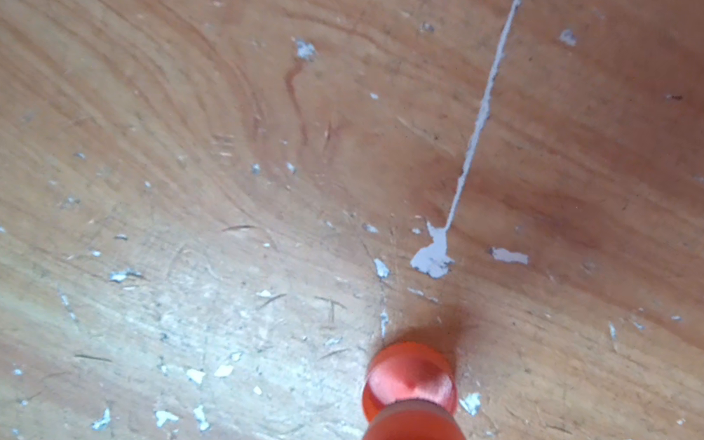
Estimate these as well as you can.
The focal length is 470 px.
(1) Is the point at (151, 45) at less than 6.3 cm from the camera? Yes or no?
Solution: no
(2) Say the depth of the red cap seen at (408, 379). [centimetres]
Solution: The red cap seen at (408, 379) sits about 12.7 cm away.
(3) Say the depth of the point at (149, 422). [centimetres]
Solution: The depth is 14.9 cm.
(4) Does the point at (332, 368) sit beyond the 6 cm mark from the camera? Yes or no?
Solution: yes
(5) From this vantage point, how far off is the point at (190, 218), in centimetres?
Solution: It's roughly 13.1 cm from the lens.
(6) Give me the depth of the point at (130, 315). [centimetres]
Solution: Looks like 14.1 cm.
